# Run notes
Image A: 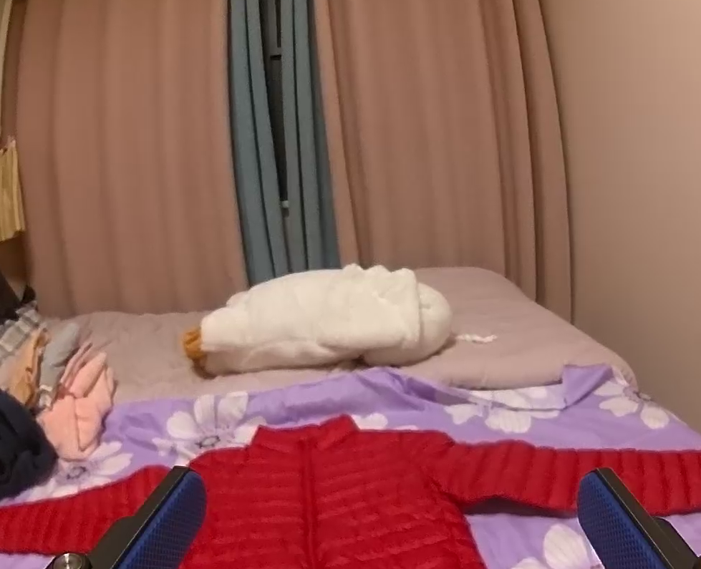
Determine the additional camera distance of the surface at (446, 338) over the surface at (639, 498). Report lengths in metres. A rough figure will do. 0.5
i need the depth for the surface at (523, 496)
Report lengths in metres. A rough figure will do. 0.5
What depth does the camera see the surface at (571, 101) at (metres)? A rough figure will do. 1.4
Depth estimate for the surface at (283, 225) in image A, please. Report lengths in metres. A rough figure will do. 1.6
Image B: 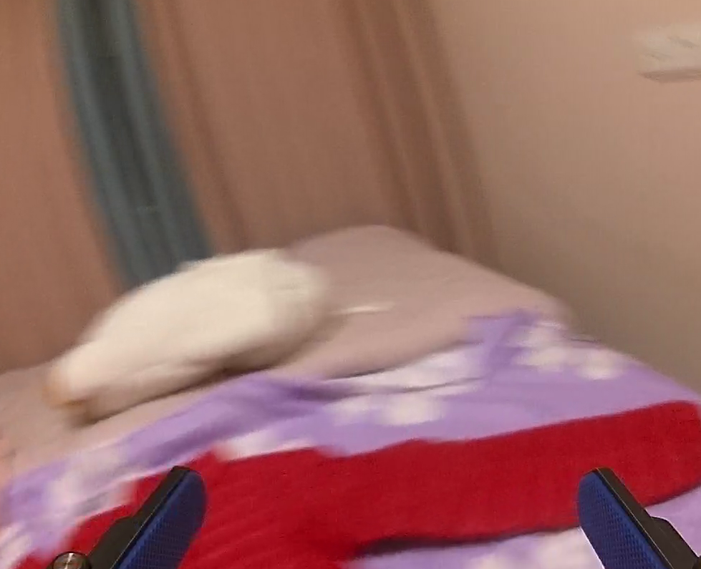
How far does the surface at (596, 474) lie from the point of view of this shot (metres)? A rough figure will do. 0.1
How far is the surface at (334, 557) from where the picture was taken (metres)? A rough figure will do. 0.4
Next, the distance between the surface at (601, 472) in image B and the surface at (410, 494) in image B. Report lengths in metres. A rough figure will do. 0.3
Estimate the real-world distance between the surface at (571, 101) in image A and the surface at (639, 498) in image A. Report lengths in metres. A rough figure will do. 1.4
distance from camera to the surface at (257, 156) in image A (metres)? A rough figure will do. 1.5
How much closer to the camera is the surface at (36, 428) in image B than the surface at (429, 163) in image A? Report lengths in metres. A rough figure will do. 0.7
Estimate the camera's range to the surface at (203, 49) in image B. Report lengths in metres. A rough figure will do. 1.2
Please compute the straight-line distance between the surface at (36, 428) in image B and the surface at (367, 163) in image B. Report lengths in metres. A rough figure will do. 1.2
